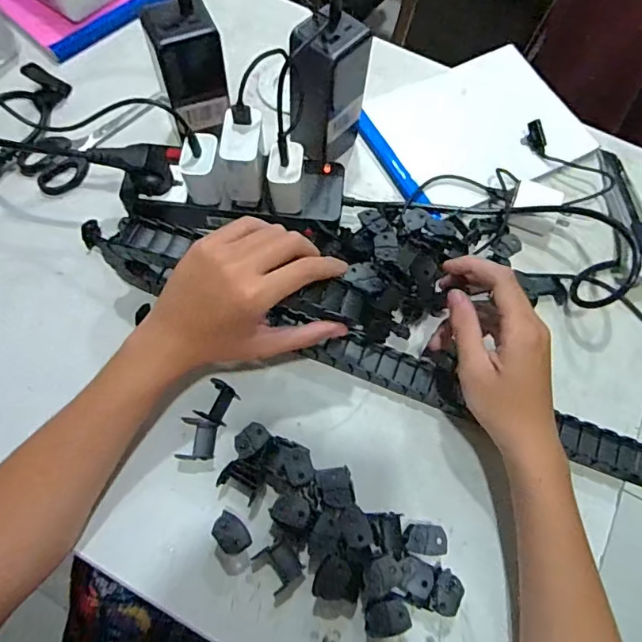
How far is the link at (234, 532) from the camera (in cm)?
36.1
